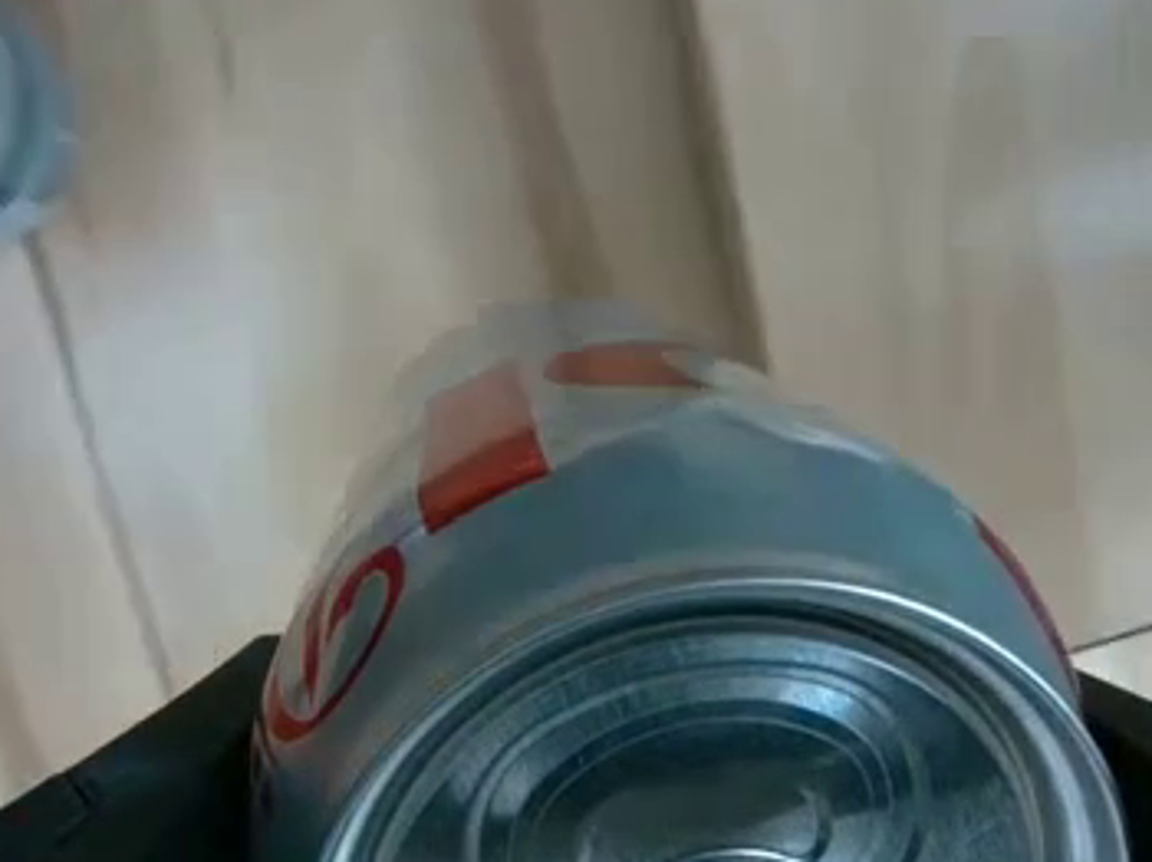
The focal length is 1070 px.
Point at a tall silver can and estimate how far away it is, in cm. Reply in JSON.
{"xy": [689, 824], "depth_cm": 6.9}
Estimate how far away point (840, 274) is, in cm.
24.2
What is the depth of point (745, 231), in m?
0.24
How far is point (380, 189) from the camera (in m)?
0.27
